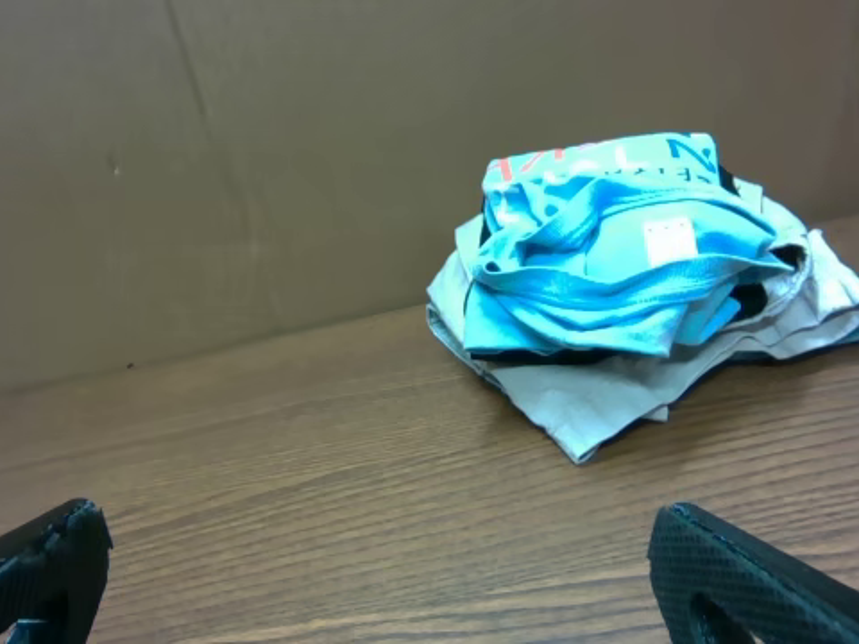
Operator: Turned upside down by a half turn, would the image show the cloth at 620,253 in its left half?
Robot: yes
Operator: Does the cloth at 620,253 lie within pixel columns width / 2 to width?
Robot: yes
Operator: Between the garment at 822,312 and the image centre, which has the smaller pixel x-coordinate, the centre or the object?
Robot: the centre
